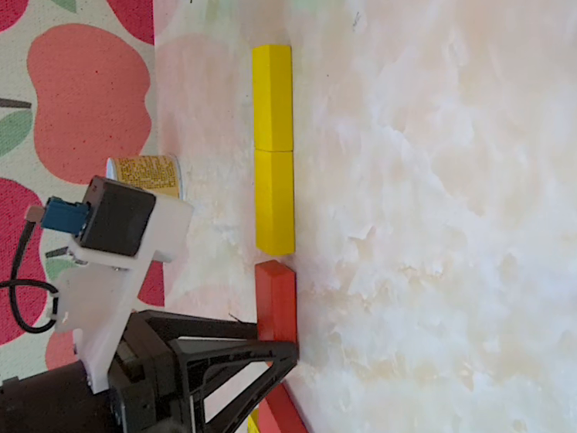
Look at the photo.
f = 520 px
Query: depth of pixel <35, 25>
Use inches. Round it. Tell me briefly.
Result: Along the camera's viewing axis, pixel <35, 25> is 29 inches out.
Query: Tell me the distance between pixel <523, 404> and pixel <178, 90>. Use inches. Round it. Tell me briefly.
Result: Pixel <523, 404> and pixel <178, 90> are 20 inches apart.
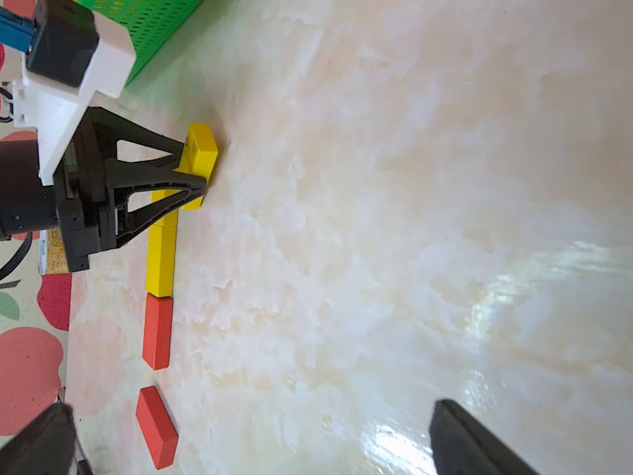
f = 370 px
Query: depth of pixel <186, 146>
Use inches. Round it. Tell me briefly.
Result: Along the camera's viewing axis, pixel <186, 146> is 10 inches out.
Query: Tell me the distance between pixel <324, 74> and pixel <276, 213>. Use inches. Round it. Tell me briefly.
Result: Pixel <324, 74> and pixel <276, 213> are 3 inches apart.
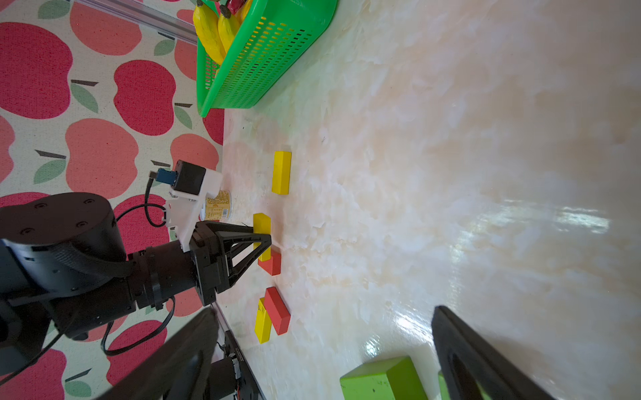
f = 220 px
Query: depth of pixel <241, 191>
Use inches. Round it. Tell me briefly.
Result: Along the camera's viewing axis, pixel <241, 191> is 21 inches out.
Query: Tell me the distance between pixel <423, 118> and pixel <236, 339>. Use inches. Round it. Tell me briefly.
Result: Pixel <423, 118> and pixel <236, 339> are 23 inches apart.
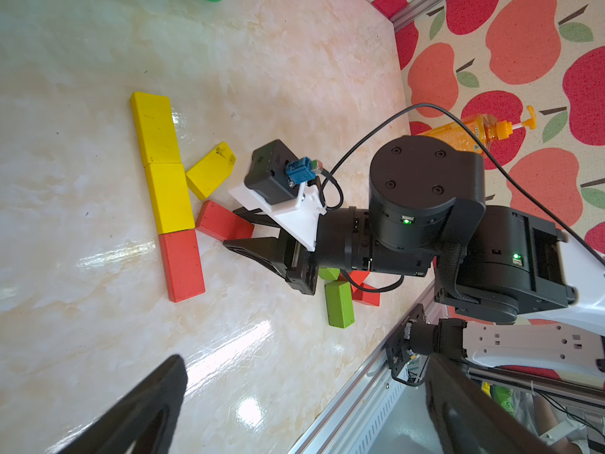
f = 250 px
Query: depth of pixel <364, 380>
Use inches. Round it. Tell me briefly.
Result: Along the camera's viewing axis, pixel <364, 380> is 18 inches out.
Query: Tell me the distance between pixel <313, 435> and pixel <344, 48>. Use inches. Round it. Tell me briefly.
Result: Pixel <313, 435> and pixel <344, 48> are 25 inches apart.
